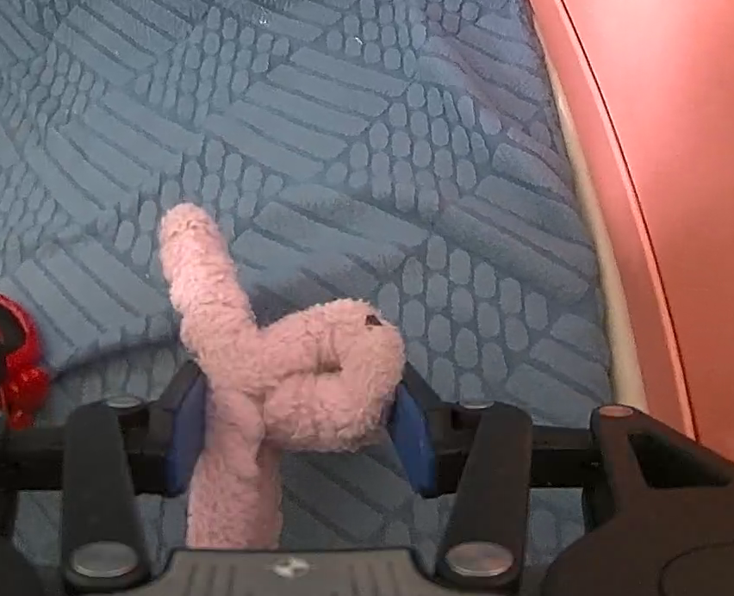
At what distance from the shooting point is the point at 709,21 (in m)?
0.125

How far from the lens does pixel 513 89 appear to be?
9.99 inches

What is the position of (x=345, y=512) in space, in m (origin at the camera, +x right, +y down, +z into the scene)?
(-0.006, 0.068, 0.196)

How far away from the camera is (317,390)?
0.432 ft

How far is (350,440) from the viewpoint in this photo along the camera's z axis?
129 mm

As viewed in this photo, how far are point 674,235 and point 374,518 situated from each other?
0.123 m

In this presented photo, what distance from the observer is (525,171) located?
0.775ft

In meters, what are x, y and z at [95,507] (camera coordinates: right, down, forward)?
(-0.031, 0.025, 0.068)

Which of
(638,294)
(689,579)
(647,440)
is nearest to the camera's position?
(689,579)

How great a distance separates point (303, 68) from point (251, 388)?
193mm

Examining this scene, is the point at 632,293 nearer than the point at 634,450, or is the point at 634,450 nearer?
the point at 634,450

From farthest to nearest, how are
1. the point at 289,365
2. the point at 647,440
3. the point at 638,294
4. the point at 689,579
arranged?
1. the point at 638,294
2. the point at 289,365
3. the point at 647,440
4. the point at 689,579

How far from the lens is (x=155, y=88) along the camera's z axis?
293 millimetres

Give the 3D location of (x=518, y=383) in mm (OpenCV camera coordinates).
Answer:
(52, 29, 214)

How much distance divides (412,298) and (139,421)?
5.67 inches

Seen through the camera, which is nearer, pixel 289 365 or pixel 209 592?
pixel 209 592

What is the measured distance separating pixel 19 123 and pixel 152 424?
0.894 feet

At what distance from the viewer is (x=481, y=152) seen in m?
0.244

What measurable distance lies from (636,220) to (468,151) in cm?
7.7

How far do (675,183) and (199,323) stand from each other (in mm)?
130

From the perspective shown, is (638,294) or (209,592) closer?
(209,592)

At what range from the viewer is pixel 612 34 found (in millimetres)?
186

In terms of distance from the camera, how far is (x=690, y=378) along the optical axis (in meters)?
0.163
